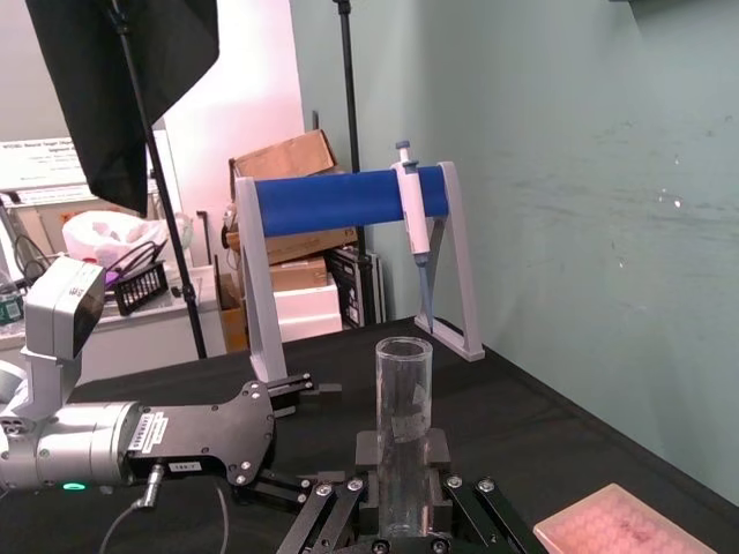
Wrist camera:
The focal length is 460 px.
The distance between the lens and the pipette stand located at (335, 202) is 57.3cm.
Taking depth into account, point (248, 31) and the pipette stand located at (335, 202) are 226.9cm apart.
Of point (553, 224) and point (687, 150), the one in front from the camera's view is point (687, 150).
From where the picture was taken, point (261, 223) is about 52.8cm away.
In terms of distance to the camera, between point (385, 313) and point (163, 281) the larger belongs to point (385, 313).
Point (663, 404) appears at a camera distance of 74.2cm.
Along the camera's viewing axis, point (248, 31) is 237.8cm out.
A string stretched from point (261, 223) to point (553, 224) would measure 61.2cm.
